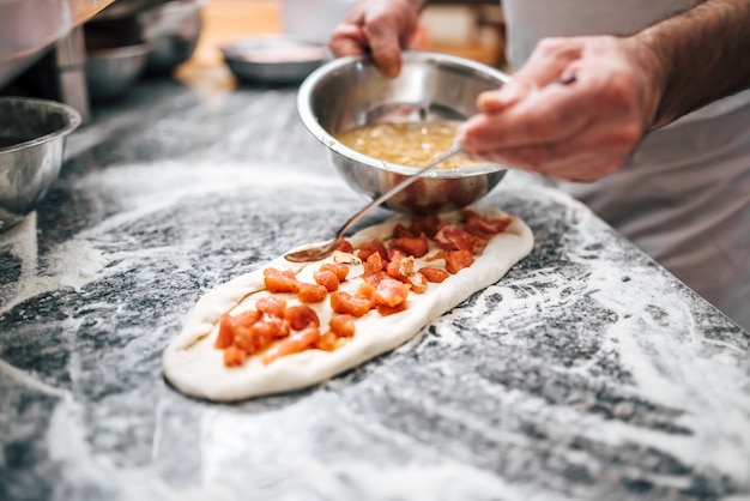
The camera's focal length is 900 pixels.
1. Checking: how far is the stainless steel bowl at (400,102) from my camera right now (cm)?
86.6 cm
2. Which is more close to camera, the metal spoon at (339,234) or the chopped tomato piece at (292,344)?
the chopped tomato piece
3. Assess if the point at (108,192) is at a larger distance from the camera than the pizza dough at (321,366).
yep
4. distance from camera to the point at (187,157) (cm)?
91.4 cm
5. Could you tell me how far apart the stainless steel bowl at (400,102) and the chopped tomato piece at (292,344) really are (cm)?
34.1 cm
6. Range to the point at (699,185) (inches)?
32.7 in
